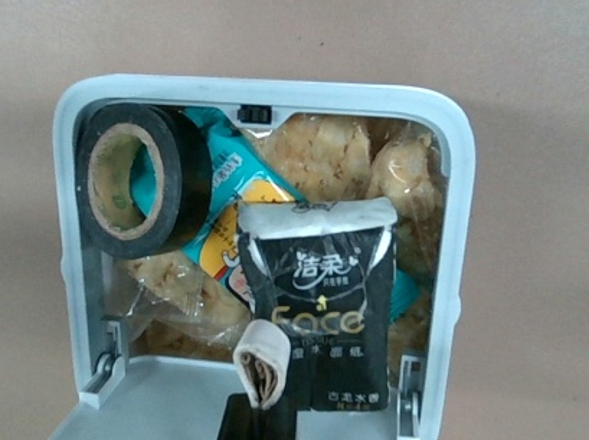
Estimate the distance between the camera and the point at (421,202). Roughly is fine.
roughly 21 centimetres
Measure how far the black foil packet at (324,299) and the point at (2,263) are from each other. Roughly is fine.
roughly 27 centimetres
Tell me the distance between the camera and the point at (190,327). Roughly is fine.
roughly 24 centimetres
